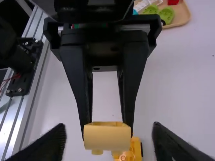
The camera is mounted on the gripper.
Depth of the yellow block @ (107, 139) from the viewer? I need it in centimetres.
8.8cm
